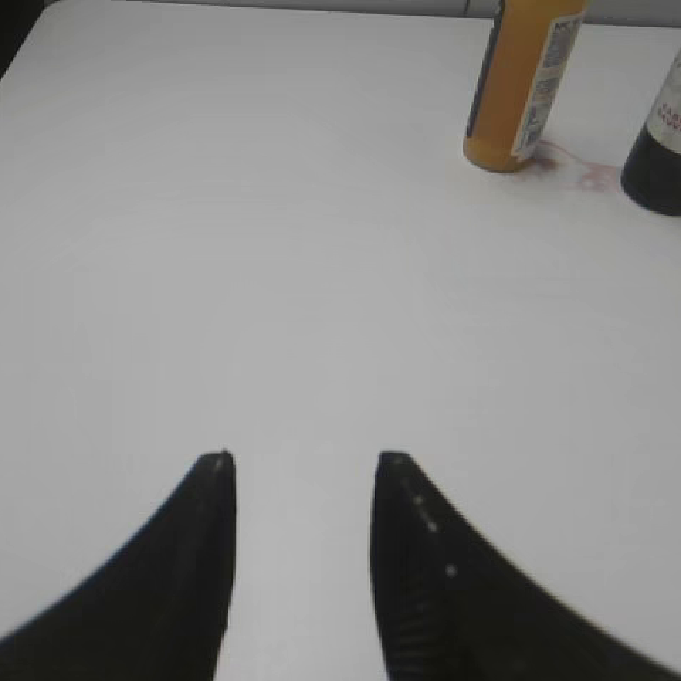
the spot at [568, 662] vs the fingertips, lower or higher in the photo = lower
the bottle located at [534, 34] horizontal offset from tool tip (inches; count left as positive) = -5.6
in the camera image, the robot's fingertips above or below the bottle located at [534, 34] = below
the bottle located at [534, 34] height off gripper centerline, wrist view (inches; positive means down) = -3.4
